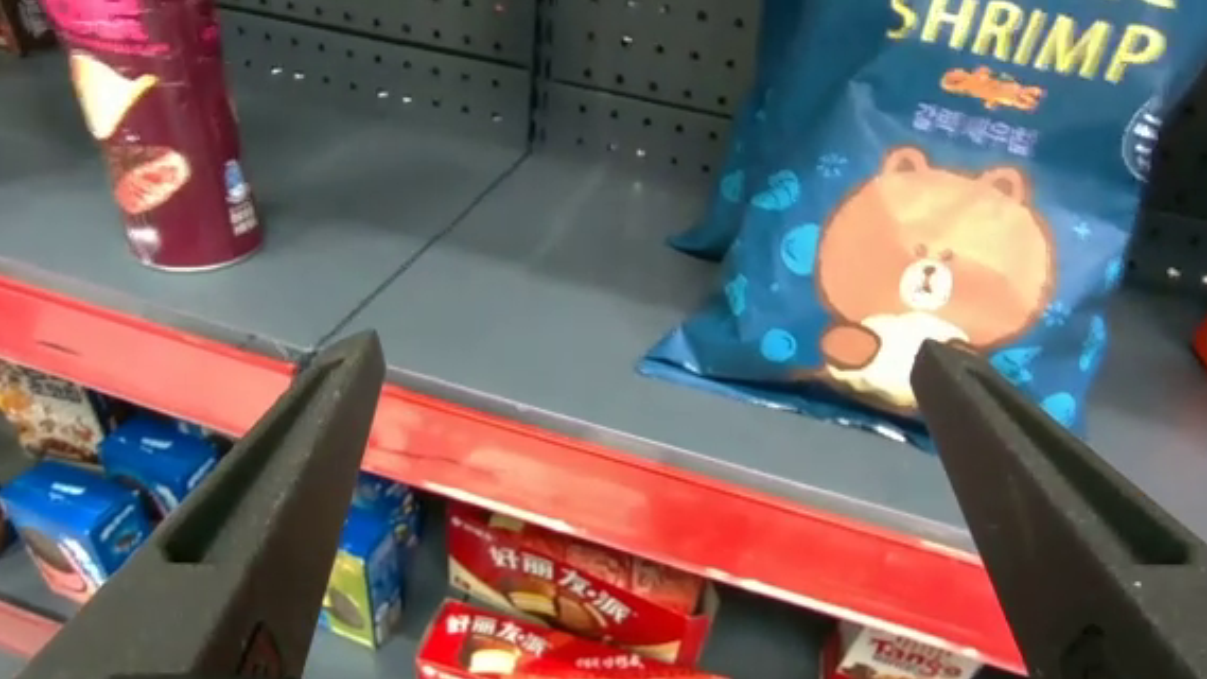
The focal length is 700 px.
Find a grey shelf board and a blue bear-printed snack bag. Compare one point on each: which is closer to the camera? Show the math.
Grey shelf board: at (363, 179), depth ≈ 45.5 cm
Blue bear-printed snack bag: at (949, 240), depth ≈ 26.6 cm
Compare the depths: 26.6 < 45.5
Closer: blue bear-printed snack bag
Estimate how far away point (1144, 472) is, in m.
0.32
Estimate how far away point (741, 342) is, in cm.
30.0
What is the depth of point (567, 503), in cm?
29.8
